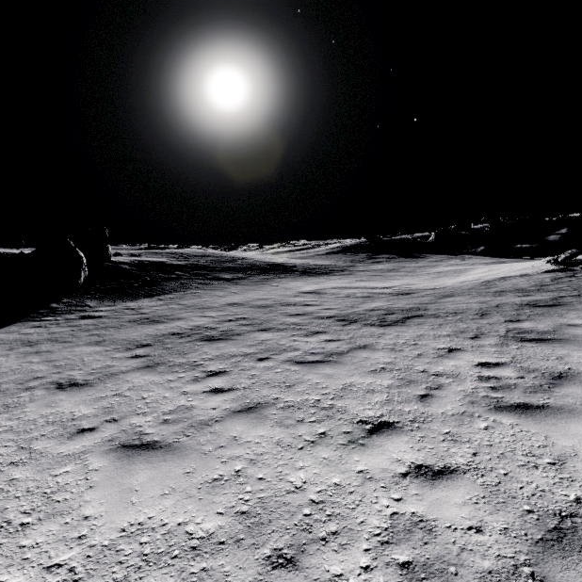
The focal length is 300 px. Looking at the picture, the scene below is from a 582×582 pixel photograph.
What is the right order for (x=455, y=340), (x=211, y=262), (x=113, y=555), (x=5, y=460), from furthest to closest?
(x=211, y=262) > (x=455, y=340) > (x=5, y=460) > (x=113, y=555)

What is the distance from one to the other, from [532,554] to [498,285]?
15.2 m

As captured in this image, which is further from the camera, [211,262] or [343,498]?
[211,262]

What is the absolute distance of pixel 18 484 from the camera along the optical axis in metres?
3.79

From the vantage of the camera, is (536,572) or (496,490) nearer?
(536,572)

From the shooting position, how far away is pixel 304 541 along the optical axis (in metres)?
2.69

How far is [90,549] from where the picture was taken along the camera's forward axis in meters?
2.78

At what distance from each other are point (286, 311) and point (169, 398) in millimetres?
8365

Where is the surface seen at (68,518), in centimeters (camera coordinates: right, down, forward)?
(-237, 242, 318)

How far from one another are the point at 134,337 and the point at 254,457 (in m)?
8.81

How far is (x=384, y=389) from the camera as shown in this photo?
18.7ft

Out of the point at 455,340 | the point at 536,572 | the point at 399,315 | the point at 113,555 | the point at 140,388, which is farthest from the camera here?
the point at 399,315

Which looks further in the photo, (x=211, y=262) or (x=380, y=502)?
(x=211, y=262)

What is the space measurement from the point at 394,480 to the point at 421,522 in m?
0.56

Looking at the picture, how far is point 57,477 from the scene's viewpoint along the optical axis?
387cm

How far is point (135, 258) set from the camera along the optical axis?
93.5 ft

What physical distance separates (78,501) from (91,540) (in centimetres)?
73

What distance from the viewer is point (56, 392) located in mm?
6816

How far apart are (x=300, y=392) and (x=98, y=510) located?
3.48 m

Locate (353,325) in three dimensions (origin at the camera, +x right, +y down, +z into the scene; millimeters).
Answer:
(2286, 1266, 10944)

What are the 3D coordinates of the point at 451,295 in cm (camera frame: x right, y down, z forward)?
(790, 23, 1477)

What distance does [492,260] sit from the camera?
28988 mm

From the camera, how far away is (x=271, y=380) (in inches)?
256
